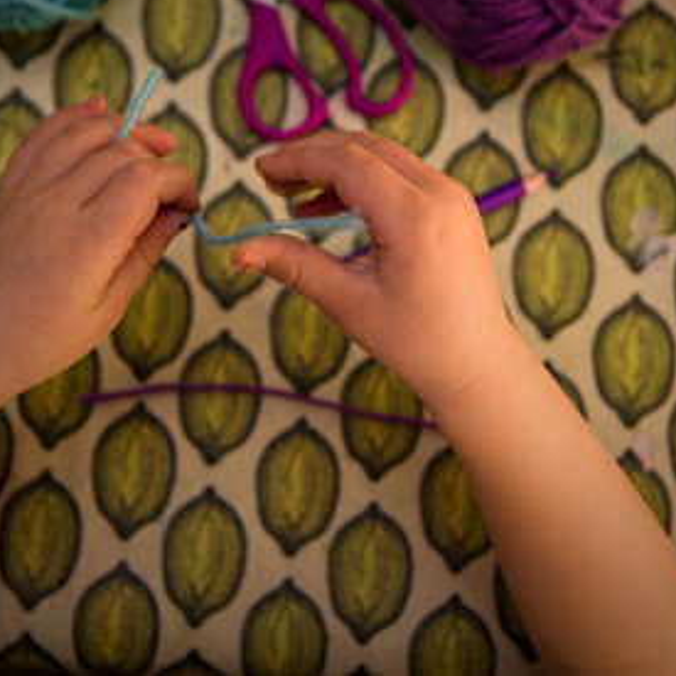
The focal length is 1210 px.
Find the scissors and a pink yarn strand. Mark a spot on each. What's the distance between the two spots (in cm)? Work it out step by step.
Scissors: at (269, 13), depth ≈ 47.9 cm
Pink yarn strand: at (259, 392), depth ≈ 46.1 cm
Offset across the image ≈ 14.7 cm
Depth offset = 47.9 - 46.1 = 1.8 cm
Total distance = sqrt(offset across the image^2 + depth offset^2) = sqrt(14.7^2 + 1.8^2) = 14.8 cm
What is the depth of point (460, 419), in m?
0.385
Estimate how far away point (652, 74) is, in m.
0.480
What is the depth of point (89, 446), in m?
0.458
